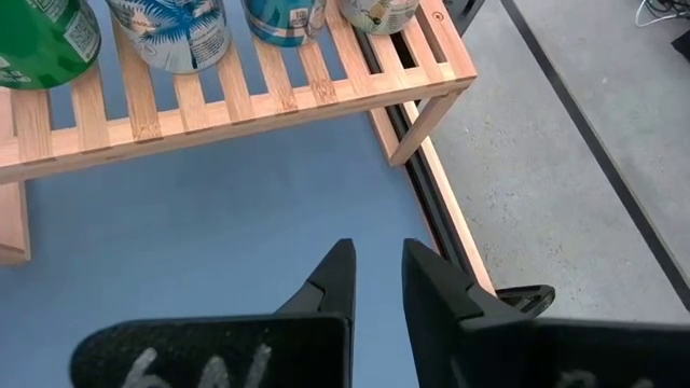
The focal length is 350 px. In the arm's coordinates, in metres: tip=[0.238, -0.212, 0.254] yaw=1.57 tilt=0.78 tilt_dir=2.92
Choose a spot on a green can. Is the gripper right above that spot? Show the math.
Green can: at (51, 33)
Where the gripper would land: (306, 312)
Error right in the image ≈ -0.148 m
Error up in the image ≈ 0.109 m
Image right, in the arm's axes = (cos(yaw), sin(yaw)) = (cos(1.57), sin(1.57)) = (0.001, 1.000)
Image up, in the arm's axes = (-sin(yaw), cos(yaw)) = (-1.000, 0.001)
Move = error right · image right + error up · image up = -0.148 · (0.001, 1.000) + 0.109 · (-1.000, 0.001) = (-0.109, -0.148) m
Target = tip + move = (0.238, -0.212) + (-0.109, -0.148) = (0.129, -0.360) m
Distance to move = √((-0.109)² + (-0.148)²) = 0.184 m
Lined up (within 0.02 m)? 0.184 ≥ 0.02, so no
